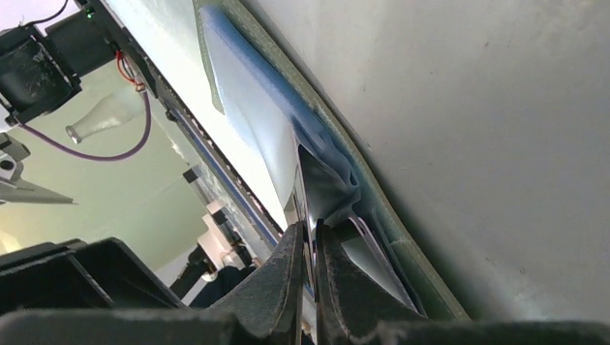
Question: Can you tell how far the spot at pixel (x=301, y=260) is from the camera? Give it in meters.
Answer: 0.110 m

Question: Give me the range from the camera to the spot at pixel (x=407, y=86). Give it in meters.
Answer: 0.080 m

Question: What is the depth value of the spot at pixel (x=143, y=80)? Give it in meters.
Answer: 0.500 m

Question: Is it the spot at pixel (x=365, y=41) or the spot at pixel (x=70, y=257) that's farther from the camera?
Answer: the spot at pixel (x=70, y=257)

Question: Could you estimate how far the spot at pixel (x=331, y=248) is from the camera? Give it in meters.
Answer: 0.113 m

